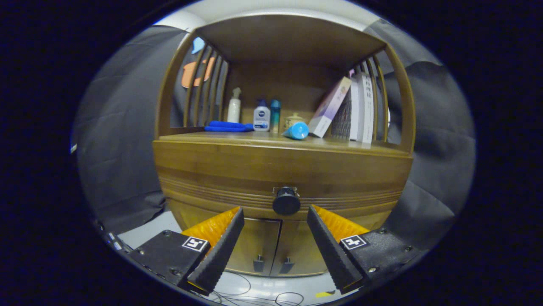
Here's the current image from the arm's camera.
From where the camera stands, is the white spray bottle @ (233, 106) or the folded blue cloth @ (227, 126) closer? Answer in a sentence.
That would be the folded blue cloth.
From where the camera stands, is the teal bottle @ (275, 112) or the countertop @ (203, 137) closer? Answer in a sentence.
That would be the countertop.
From where the camera stands, is the surface at (340, 83) or the surface at (208, 195) closer? Answer in a sentence.
That would be the surface at (208, 195).
From where the camera stands, is the surface at (295, 100) or the surface at (385, 126) closer? Answer in a sentence.
That would be the surface at (385, 126).
From where the camera stands, is the surface at (289, 157) or the surface at (260, 116) closer? Answer in a sentence.
That would be the surface at (289, 157).
Measure how far the white spray bottle @ (233, 106) and the countertop @ (203, 137) are from each other. Report lengths in mm. Answer in a sentence.
It comes to 305mm.
In this picture, how far from the camera is the surface at (184, 158)? Report lengths in mm. Answer in a sentence.
The surface at (184, 158) sits about 196mm away.
